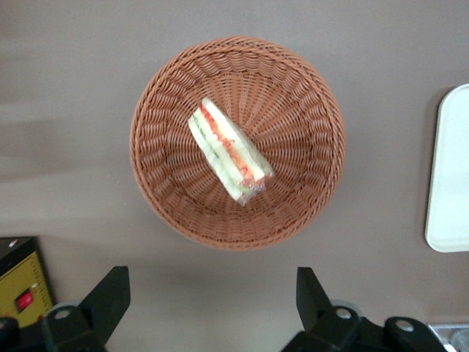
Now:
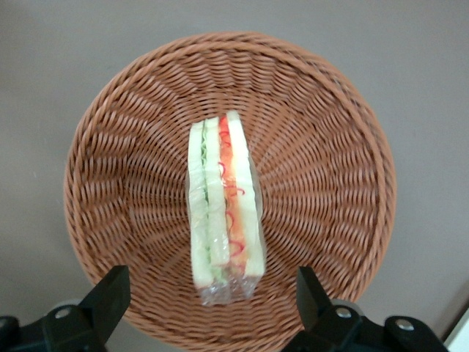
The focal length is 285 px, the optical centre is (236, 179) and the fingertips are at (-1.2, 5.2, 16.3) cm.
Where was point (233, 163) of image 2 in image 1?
[219, 128]
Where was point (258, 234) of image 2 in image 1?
[250, 157]
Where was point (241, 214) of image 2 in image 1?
[237, 152]
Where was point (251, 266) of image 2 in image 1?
[256, 174]
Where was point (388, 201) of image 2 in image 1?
[337, 123]
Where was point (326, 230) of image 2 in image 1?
[307, 154]
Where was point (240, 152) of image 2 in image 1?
[220, 120]
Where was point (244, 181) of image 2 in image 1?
[230, 135]
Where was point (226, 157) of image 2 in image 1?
[214, 128]
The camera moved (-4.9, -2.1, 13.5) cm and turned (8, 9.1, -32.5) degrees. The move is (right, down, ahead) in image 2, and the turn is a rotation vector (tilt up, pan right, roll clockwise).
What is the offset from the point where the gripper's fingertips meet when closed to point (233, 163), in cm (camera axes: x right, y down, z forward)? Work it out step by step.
Same point in image 1: (219, 128)
Lens distortion: small
With the camera's turn undone = (219, 128) rotated by (-8, -9.1, 32.5) degrees = (195, 152)
Parallax in x = 195 - 233 = -38 px
Pixels from centre = 195 - 236 = -41 px
Depth = (focal length * move right - pixels from centre * move ahead) / parallax = (285 * (-4.9) - (-41) * 13.5) / (-38) = (-1396.5 - (-553.5)) / (-38) = -843 / (-38) = 22.2 cm
Right of the camera = (x - centre x) * depth / focal length = (233 - 236) * 22.2 / 285 = -0.2 cm
Down from the camera = (y - centre y) * depth / focal length = (163 - 179) * 22.2 / 285 = -1.2 cm
From the fingertips = (right, down, depth) - fingertips = (-0.2, -1.2, 22.2) - (-1.2, 5.2, 16.3) = (1.0, -6.4, 5.9) cm
Between the fingers? no
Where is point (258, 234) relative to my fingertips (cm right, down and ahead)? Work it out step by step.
Same point in image 1: (250, 157)
Lens distortion: small
With the camera's turn undone = (250, 157) rotated by (-8, -9.1, 32.5) degrees = (206, 193)
Parallax in x = 206 - 258 = -52 px
Pixels from centre = 206 - 236 = -30 px
Depth = (focal length * move right - pixels from centre * move ahead) / parallax = (285 * (-4.9) - (-30) * 13.5) / (-52) = (-1396.5 - (-405)) / (-52) = -991.5 / (-52) = 19.1 cm
Right of the camera = (x - centre x) * depth / focal length = (258 - 236) * 19.1 / 285 = 1.5 cm
Down from the camera = (y - centre y) * depth / focal length = (234 - 179) * 19.1 / 285 = 3.7 cm
From the fingertips = (right, down, depth) - fingertips = (1.5, 3.7, 19.1) - (-1.2, 5.2, 16.3) = (2.7, -1.5, 2.8) cm
Between the fingers? no
